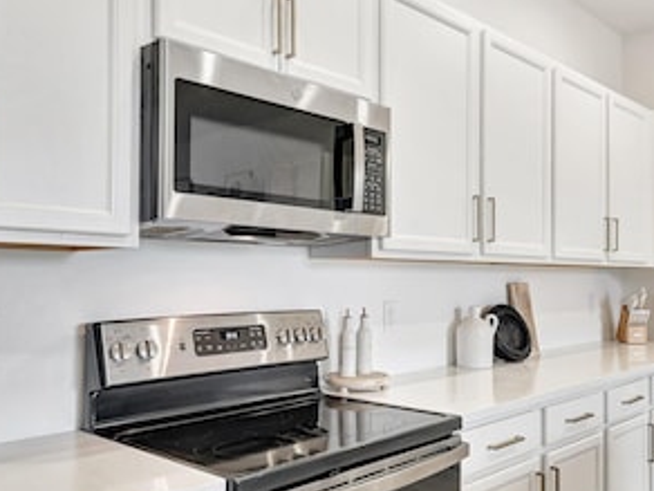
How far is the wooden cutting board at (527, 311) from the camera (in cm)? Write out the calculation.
Edges: (519, 280), (531, 356)
Real span ≈ 36.2 cm
Span in pixels = √((531 − 519)² + (356 − 280)²) = 77 px
Focal length ≈ 690 px
Depth = focal length × real span / span in pixels = 690 × 36.2 / 77 = 324.4 cm
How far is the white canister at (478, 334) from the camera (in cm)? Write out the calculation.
Edges: (475, 306), (475, 369)
Real span ≈ 26.3 cm
Span in pixels = 369 − 306 = 63 px
Depth = focal length × real span / span in pixels = 690 × 26.3 / 63 = 288.0 cm
